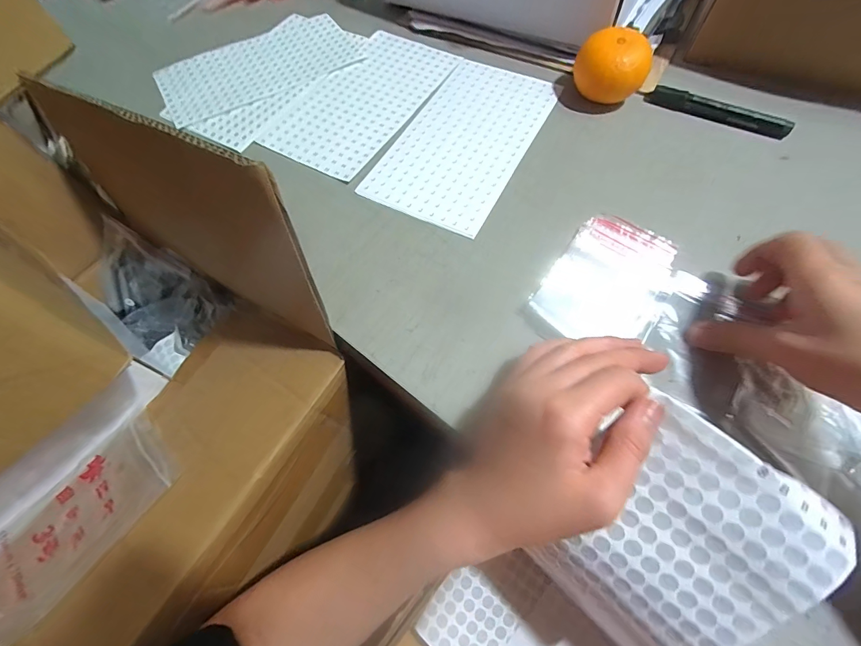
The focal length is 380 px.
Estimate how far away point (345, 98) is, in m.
0.427
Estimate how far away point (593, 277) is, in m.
0.302
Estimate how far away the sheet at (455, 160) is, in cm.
39.4
